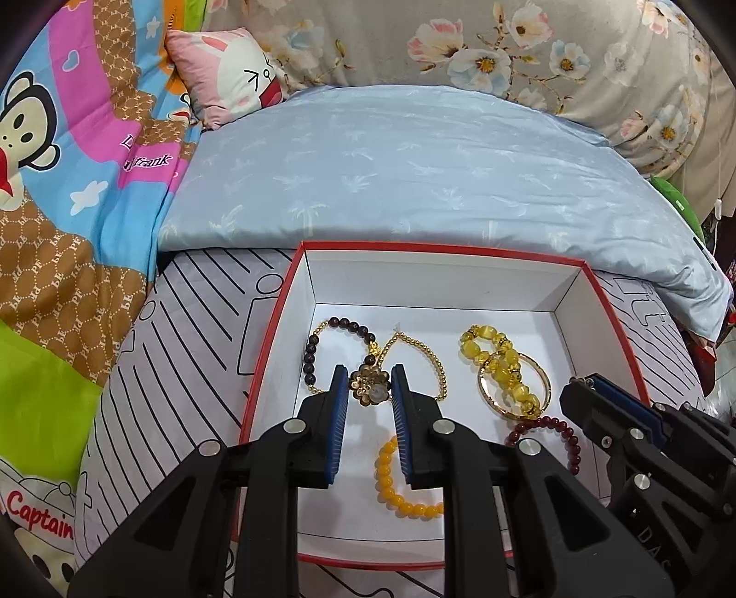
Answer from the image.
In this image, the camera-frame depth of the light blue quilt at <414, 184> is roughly 30.5 centimeters.
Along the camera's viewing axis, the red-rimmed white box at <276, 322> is 14.9 centimeters out.
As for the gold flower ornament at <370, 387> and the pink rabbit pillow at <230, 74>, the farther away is the pink rabbit pillow.
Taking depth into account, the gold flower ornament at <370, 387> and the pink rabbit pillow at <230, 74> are 80.6 centimeters apart.
